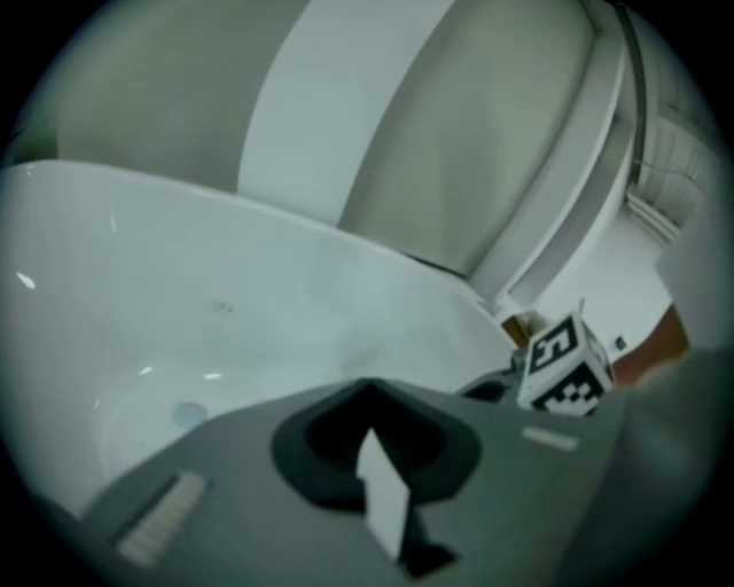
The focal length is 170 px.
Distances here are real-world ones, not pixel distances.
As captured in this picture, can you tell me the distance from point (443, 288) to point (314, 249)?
0.310m

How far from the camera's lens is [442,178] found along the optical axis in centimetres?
48.6

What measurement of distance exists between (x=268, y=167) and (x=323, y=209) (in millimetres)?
130

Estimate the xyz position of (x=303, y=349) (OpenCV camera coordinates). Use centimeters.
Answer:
(-17.8, 15.2, 44.0)

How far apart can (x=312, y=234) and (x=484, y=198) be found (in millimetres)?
696

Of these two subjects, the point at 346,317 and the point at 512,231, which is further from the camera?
the point at 512,231

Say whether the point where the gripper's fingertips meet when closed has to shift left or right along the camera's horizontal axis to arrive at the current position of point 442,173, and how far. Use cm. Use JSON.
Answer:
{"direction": "right", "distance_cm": 23.1}

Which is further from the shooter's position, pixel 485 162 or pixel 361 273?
pixel 485 162

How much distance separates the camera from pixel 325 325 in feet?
1.391

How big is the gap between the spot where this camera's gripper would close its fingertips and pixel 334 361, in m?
0.442

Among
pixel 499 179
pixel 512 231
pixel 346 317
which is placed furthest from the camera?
pixel 512 231

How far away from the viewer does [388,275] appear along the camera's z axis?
1.270 feet

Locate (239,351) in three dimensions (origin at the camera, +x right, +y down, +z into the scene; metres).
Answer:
(-0.321, 0.144, 0.356)

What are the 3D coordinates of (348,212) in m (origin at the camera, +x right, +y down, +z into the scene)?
(-0.064, -0.247, 0.498)

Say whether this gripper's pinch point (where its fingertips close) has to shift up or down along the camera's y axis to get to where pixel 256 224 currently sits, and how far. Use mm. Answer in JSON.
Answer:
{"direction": "up", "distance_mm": 166}

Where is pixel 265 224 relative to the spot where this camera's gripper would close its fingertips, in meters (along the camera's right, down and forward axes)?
(-0.178, -0.167, 0.138)

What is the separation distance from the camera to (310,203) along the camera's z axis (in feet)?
1.013

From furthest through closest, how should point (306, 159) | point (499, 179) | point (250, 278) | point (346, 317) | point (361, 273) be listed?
point (499, 179) → point (346, 317) → point (361, 273) → point (250, 278) → point (306, 159)

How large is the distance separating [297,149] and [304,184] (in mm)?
63

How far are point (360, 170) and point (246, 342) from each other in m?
0.538

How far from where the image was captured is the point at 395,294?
1.375 feet

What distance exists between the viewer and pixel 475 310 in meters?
0.381

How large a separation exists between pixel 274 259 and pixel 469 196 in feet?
2.256

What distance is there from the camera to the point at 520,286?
125.3cm

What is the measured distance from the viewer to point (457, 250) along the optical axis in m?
0.732

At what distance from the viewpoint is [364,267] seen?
0.360 meters
